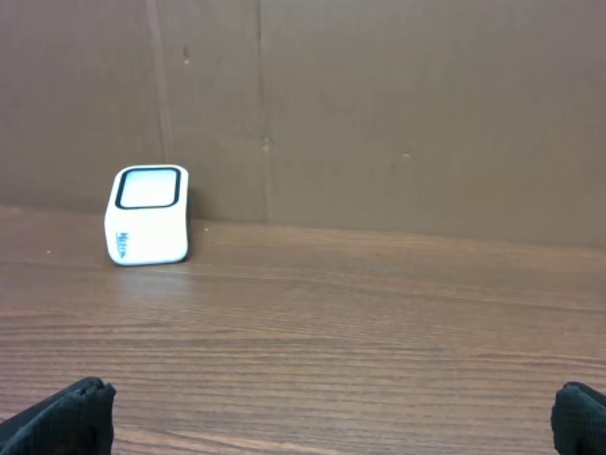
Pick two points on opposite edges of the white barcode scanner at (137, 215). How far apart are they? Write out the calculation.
Real size ≈ 9.0 cm
Endpoints: (106, 215), (187, 215)
Size in the image = 187 − 106 = 81 px
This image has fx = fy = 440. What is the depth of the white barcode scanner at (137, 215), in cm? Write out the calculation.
Distance = focal length × real size / size in the image = 440 × 9.0 / 81 = 48.9 cm
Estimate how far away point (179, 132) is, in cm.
60.8
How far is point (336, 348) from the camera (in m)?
0.397
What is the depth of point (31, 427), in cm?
7.1
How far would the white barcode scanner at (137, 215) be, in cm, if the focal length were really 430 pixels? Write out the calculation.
Distance = focal length × real size / size in the image = 430 × 9.0 / 81 = 47.8 cm
